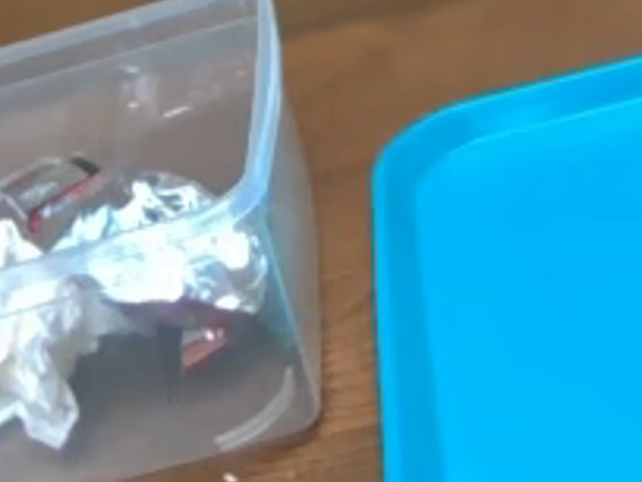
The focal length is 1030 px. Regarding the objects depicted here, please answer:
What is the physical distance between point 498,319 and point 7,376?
162 mm

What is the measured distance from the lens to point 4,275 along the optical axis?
0.958 feet

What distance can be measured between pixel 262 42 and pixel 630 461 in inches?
7.47

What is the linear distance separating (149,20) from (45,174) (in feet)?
0.27

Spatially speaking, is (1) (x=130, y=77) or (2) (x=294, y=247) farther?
(1) (x=130, y=77)

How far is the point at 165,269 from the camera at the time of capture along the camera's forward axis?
0.29 meters

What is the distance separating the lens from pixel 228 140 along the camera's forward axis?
18.20 inches

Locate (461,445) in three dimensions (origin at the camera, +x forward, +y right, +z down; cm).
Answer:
(32.0, 4.4, 6.2)

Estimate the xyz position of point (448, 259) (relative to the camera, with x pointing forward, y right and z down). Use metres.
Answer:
(0.396, 0.050, 0.007)

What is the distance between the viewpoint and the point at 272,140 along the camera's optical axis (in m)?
0.31

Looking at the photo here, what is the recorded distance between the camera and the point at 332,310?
398 millimetres

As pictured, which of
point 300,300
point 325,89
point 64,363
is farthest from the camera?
point 325,89

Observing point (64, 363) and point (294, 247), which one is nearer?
point (64, 363)

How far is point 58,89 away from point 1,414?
6.76 inches

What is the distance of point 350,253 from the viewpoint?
0.42m

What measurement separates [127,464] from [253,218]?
0.11m

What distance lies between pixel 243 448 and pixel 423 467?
67mm

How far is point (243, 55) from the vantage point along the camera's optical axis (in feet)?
1.43

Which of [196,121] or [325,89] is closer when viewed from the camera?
[196,121]

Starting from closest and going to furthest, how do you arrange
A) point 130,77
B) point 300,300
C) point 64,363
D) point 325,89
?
point 64,363, point 300,300, point 130,77, point 325,89

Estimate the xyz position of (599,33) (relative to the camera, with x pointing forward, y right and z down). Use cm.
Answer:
(51.2, 14.4, -10.7)

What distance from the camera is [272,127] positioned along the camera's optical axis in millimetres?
320

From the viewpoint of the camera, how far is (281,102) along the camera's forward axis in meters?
0.34
